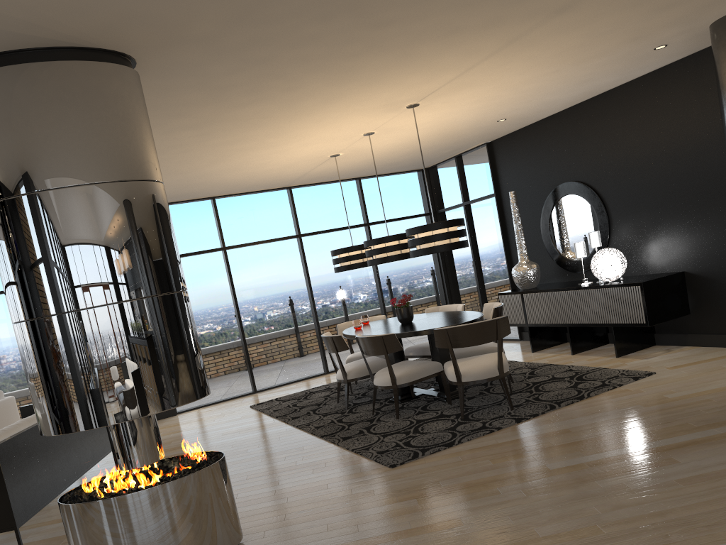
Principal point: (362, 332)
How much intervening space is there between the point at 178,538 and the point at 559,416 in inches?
117

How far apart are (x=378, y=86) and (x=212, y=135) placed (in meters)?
1.48

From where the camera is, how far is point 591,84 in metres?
6.15

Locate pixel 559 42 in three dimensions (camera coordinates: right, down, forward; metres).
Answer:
(1.43, -2.10, 4.55)

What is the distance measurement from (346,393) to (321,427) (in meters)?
0.65

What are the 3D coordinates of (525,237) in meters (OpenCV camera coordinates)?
(2.13, -1.24, 8.18)

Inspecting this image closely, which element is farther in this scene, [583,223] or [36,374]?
[583,223]

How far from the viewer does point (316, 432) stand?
577 centimetres

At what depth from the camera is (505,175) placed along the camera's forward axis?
8.27 metres

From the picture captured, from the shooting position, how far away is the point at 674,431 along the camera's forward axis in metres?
4.03

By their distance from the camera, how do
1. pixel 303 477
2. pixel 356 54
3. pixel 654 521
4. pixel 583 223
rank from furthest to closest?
pixel 583 223, pixel 303 477, pixel 356 54, pixel 654 521

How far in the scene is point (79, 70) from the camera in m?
3.05

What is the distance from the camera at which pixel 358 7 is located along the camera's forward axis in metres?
3.24

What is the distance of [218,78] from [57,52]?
1064mm

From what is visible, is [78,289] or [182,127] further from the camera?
[182,127]

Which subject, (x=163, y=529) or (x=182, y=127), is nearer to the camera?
(x=163, y=529)

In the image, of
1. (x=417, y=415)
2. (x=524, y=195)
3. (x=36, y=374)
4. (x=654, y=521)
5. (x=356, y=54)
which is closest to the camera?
(x=654, y=521)

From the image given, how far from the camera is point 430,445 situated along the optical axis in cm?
471

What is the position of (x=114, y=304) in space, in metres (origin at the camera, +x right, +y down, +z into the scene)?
(-1.24, -0.14, 3.12)

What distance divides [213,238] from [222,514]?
5667 mm

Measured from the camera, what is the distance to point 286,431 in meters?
6.13

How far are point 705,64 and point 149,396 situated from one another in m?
5.51

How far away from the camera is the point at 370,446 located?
16.3 feet
